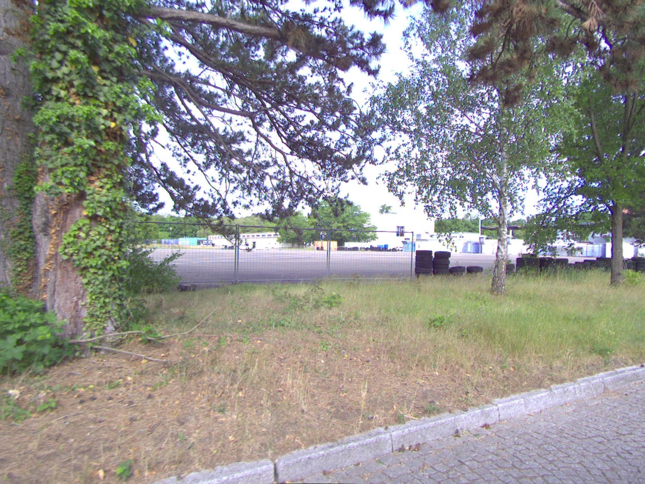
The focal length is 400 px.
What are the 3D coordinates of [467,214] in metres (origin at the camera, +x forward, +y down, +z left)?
(13.39, -0.87, -4.85)

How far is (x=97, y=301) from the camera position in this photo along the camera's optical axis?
386cm

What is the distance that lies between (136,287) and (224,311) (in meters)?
4.45

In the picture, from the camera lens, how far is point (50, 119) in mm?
3560

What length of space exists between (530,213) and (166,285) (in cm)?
1414

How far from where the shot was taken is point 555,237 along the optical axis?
16.2m

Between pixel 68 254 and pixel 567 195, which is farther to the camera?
pixel 567 195

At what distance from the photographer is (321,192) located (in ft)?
38.9

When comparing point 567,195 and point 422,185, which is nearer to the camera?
point 422,185

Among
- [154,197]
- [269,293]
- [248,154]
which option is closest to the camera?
[269,293]

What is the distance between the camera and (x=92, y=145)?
147 inches

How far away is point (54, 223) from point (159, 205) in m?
9.36

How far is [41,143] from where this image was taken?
3.78 meters

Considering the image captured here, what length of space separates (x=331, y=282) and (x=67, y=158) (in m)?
7.88

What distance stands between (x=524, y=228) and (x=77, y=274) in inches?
657

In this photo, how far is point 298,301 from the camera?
729 cm

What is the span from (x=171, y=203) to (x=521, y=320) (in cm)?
883

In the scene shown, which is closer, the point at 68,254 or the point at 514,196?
the point at 68,254

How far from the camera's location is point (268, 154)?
33.3 ft

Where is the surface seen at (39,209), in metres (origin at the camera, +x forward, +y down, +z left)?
(3.77, -0.30, 2.72)

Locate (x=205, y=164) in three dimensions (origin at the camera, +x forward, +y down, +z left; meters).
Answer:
(12.60, -2.36, 3.73)

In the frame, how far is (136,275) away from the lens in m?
10.1

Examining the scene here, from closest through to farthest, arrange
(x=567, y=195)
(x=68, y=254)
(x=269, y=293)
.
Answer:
(x=68, y=254)
(x=269, y=293)
(x=567, y=195)
